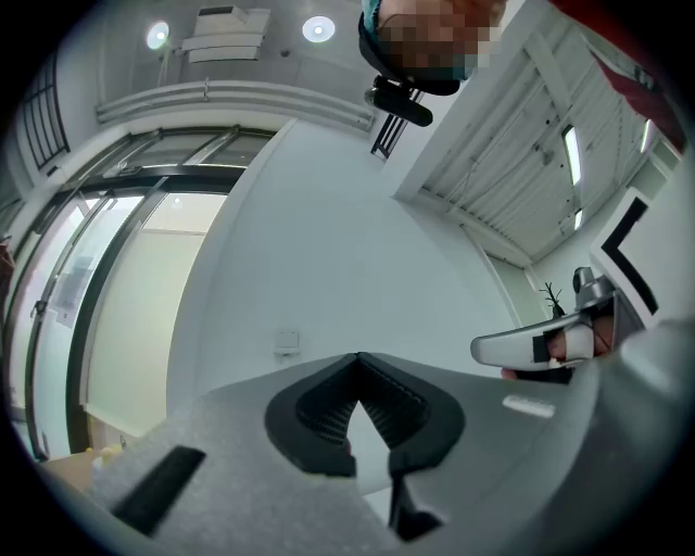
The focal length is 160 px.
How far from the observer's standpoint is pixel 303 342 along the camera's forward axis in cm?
49.9

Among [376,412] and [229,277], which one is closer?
[376,412]

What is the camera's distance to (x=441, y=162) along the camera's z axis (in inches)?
50.70

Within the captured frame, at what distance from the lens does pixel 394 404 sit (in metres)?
0.071

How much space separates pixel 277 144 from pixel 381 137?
1.422 m

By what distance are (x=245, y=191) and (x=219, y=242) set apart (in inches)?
14.44

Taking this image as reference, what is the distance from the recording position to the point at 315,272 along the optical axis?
2.130 ft

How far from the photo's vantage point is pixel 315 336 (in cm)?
52.3

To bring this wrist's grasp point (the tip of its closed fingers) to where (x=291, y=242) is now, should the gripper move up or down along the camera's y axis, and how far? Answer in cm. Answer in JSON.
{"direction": "up", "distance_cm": 19.9}

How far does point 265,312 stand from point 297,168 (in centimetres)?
104.0

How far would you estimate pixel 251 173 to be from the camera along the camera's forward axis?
0.809m

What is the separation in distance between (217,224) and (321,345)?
65.4 centimetres

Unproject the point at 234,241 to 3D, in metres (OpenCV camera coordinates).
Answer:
(-0.477, -0.140, 0.571)

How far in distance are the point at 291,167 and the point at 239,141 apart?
189.8 cm

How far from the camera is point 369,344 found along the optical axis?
57.5 centimetres

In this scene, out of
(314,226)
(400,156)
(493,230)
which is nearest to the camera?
(314,226)

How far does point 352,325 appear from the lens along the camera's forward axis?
59.2 centimetres

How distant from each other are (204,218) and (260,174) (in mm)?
512

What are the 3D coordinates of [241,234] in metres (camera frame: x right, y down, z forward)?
(-0.465, -0.178, 0.602)

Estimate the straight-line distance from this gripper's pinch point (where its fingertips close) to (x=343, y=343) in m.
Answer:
0.473

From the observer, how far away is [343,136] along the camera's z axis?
6.648 ft

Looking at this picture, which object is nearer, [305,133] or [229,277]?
[229,277]

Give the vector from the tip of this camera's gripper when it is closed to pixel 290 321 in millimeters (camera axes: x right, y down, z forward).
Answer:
(-213, 100, 405)

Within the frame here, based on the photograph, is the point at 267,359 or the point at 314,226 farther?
the point at 314,226

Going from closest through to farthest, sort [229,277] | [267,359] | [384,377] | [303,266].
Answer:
[384,377], [267,359], [229,277], [303,266]

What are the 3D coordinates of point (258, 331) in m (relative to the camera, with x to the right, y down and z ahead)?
(-0.293, 0.176, 0.460)

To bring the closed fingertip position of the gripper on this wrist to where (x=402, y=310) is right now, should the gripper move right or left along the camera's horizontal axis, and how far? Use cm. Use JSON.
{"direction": "right", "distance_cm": 21.9}
